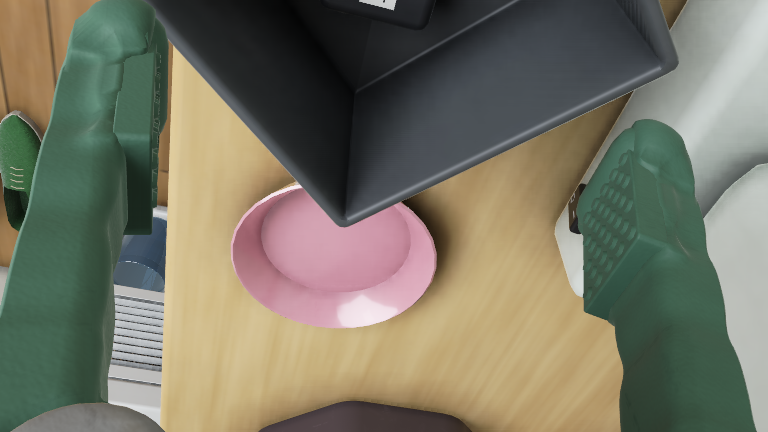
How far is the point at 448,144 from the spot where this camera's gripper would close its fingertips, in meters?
0.09

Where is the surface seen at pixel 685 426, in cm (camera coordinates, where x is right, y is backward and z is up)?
(4.0, -8.0, -2.8)

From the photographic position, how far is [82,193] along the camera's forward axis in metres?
0.08

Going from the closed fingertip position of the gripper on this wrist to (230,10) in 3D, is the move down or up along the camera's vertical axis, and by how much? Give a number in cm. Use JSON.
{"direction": "up", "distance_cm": 5.3}

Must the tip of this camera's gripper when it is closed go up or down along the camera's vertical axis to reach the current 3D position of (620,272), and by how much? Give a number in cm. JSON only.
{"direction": "down", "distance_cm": 3.1}

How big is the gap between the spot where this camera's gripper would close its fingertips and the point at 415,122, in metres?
0.12

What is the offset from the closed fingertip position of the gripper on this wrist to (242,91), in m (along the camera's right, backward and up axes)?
(-0.049, -0.069, 0.020)

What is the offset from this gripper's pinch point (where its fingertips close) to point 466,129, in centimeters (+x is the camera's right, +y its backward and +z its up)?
(2.9, -9.2, 1.1)

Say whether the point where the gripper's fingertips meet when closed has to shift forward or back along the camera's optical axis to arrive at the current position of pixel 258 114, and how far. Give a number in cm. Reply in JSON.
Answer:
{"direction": "forward", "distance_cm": 7.2}

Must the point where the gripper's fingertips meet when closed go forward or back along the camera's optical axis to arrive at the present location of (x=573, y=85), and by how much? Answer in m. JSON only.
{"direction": "forward", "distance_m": 0.073}

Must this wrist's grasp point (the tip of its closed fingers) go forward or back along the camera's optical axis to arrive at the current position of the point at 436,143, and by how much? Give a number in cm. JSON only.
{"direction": "forward", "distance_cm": 9.7}

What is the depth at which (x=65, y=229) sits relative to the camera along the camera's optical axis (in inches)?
3.05

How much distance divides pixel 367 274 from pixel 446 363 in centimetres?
11.5

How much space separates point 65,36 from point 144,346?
584 millimetres

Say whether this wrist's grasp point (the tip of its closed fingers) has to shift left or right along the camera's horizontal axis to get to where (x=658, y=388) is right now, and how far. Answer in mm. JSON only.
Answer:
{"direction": "right", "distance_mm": 38}

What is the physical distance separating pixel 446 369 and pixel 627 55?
0.31m

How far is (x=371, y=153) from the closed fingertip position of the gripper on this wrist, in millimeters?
120

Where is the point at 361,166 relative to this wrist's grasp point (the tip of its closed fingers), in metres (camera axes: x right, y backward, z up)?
(-0.011, -0.117, -0.001)

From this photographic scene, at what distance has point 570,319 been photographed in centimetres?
42.2

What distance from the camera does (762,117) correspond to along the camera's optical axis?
0.809 feet
